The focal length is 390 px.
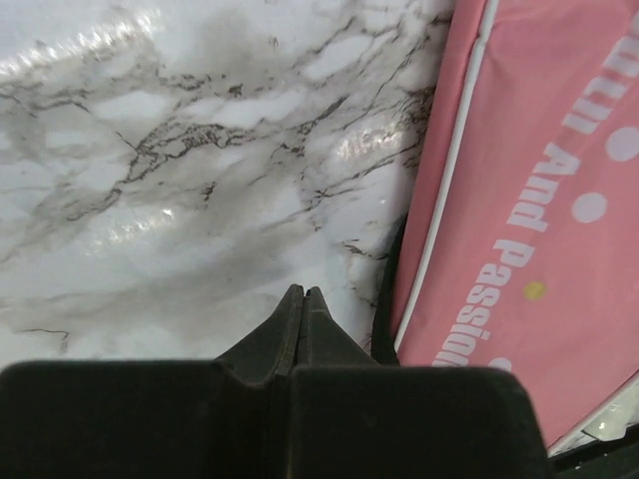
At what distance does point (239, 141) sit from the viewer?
0.134 metres

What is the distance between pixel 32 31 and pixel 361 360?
0.124m

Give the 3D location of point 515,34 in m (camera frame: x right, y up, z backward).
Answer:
(0.059, 0.064, -0.118)

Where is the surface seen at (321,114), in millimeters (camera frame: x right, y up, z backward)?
(0, 45, -135)

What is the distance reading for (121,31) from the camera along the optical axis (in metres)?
0.111

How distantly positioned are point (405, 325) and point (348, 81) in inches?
3.85

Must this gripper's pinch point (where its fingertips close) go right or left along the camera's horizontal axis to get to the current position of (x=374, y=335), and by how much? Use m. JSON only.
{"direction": "right", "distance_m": 0.029}

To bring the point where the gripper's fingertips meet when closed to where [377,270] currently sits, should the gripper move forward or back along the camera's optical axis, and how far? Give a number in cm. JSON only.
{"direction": "forward", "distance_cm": 2.4}

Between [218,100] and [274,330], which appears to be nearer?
[274,330]

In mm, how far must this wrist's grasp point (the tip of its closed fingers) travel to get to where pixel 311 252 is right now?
20

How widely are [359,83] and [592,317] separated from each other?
136 millimetres

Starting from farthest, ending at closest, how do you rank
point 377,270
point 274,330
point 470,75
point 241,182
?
point 377,270 > point 241,182 > point 470,75 > point 274,330

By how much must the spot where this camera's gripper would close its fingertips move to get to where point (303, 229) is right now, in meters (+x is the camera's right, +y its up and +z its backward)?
(-0.001, 0.025, -0.006)

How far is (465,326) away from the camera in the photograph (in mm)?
167

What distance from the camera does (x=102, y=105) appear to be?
11.9 cm

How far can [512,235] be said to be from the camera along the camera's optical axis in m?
0.149

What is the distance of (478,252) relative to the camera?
15.0cm

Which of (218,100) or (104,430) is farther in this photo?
(218,100)

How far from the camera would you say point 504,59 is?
120 mm

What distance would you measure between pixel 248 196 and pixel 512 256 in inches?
4.14

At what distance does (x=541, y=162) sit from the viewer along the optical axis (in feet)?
0.447

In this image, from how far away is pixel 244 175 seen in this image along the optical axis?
14.0 centimetres

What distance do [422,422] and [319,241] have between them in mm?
130

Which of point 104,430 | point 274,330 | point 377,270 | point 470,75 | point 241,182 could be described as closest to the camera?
point 104,430

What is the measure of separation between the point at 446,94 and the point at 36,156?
0.133 meters

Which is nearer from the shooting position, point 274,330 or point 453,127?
point 274,330

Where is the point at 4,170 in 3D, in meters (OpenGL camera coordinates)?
(-0.100, 0.023, -0.122)
